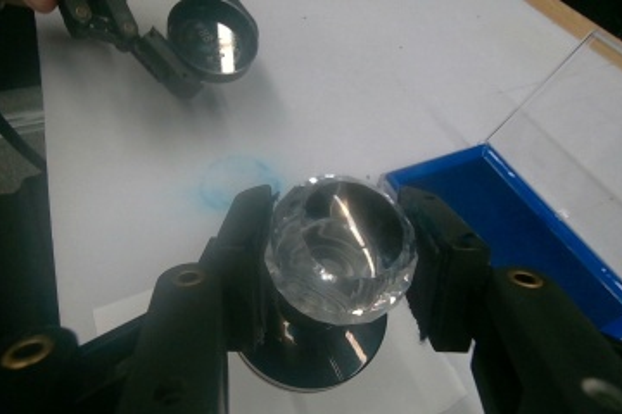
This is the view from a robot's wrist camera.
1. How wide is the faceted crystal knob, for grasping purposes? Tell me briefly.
Close to 3.4 centimetres.
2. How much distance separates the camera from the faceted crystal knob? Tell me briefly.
It's 8.8 centimetres away.
